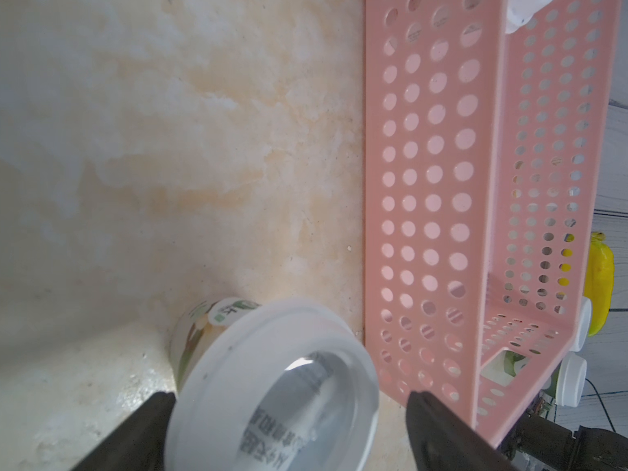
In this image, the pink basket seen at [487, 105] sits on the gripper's right.
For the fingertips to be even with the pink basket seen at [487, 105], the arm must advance 0.076 metres.
